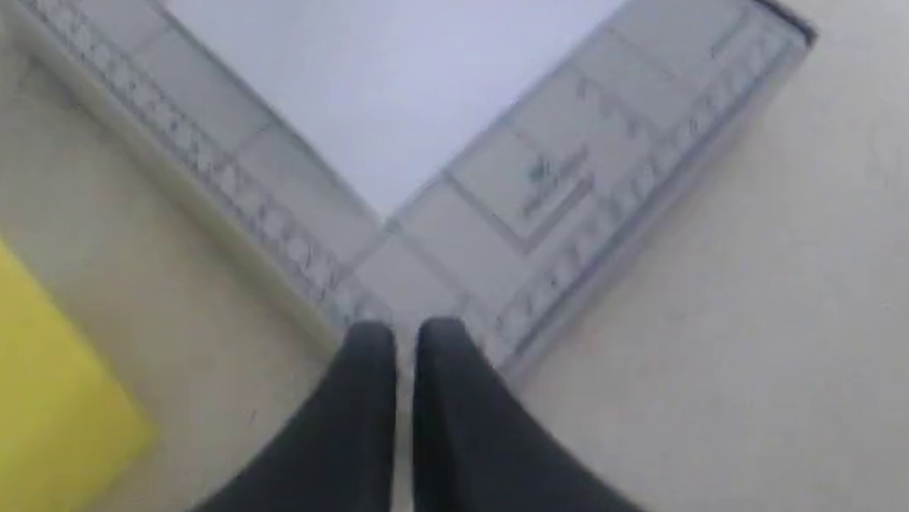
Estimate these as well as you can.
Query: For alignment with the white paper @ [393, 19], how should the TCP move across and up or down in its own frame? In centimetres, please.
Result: 0.6 cm to the left and 3.0 cm up
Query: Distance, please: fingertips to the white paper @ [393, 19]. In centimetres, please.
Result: ~19.2 cm
